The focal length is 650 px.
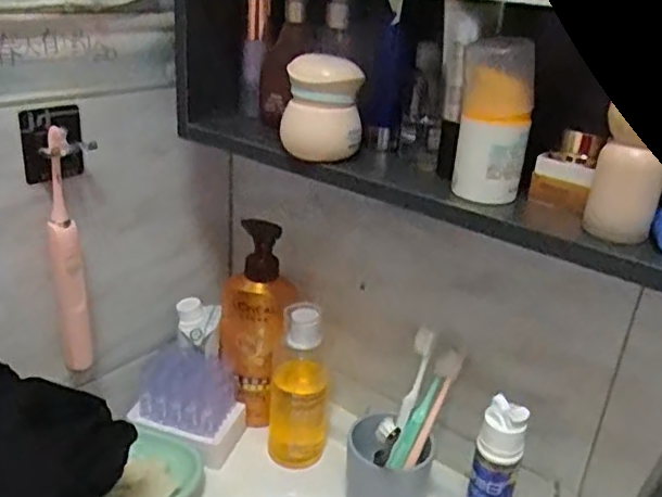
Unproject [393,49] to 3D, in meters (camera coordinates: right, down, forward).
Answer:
(0.051, -0.161, 0.526)

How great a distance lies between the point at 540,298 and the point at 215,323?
35.2cm

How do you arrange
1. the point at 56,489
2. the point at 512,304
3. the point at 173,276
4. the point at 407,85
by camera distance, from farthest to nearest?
the point at 173,276
the point at 512,304
the point at 407,85
the point at 56,489

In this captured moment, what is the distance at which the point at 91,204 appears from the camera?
633mm

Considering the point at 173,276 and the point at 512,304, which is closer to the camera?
the point at 512,304

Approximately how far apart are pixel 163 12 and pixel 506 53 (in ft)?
1.157

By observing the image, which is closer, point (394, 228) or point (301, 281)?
point (394, 228)

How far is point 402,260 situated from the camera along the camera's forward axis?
659 mm

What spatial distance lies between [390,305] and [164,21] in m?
0.360

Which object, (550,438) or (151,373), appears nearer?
(550,438)

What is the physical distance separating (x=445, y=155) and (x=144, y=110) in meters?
0.310

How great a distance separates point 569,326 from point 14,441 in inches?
17.41

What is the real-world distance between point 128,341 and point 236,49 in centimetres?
34.1

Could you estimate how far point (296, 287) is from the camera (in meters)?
0.719

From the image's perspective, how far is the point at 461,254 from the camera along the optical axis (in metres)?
0.611

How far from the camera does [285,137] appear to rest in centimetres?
52.6

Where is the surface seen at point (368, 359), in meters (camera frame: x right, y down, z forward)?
(0.041, 0.121, 0.709)

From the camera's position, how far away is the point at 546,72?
1.723 ft

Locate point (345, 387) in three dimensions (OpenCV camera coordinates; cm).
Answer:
(1.6, 15.5, 72.0)

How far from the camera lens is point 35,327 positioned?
62.4 centimetres

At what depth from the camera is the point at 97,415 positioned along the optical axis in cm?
50.9

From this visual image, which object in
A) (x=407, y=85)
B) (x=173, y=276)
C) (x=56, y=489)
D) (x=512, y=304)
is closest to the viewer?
(x=56, y=489)

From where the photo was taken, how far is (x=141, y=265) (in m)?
0.710
